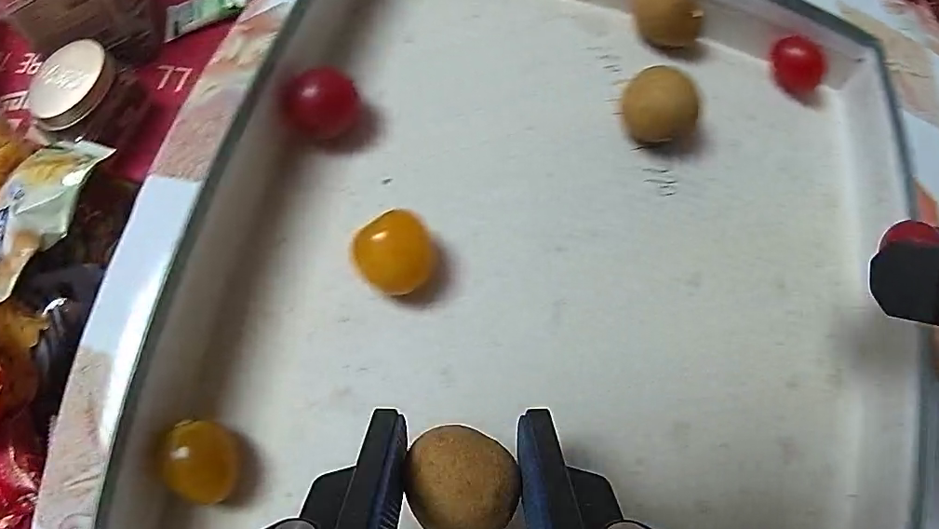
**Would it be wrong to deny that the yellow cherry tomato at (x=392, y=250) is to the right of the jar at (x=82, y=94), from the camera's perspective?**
Yes

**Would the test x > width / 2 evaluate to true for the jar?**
No

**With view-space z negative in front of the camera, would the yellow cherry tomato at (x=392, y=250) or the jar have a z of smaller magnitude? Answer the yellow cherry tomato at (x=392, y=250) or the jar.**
The yellow cherry tomato

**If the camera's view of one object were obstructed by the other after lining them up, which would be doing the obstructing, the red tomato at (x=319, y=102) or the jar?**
The red tomato

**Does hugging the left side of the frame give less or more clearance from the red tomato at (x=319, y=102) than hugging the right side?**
Less

